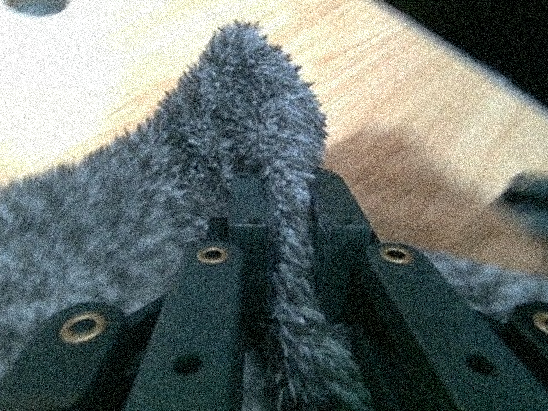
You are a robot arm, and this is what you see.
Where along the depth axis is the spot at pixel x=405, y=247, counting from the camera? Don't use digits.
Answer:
eight centimetres
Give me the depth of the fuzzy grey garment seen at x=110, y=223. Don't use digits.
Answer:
eighteen centimetres
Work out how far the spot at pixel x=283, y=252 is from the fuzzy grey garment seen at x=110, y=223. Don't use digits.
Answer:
twelve centimetres
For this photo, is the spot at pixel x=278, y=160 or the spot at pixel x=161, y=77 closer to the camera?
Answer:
the spot at pixel x=278, y=160
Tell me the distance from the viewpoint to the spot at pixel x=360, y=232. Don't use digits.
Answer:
eight centimetres
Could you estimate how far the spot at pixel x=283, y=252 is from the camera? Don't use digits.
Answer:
nine centimetres
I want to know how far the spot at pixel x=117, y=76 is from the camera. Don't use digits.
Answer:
twenty-six centimetres
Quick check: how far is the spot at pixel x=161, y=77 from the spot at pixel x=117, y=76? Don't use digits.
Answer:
three centimetres
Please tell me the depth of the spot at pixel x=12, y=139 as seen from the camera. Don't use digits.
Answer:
twenty-two centimetres
